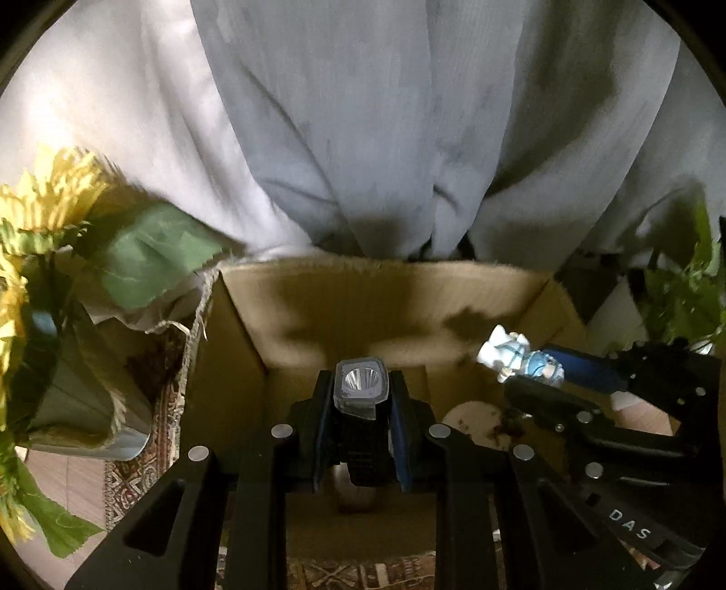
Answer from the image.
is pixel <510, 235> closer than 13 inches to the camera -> yes
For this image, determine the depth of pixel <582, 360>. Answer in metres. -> 0.11 metres
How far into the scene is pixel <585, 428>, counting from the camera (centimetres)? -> 7 centimetres
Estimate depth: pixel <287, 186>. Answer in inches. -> 9 inches
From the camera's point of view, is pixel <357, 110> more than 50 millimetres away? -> yes
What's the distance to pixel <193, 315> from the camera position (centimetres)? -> 28 centimetres
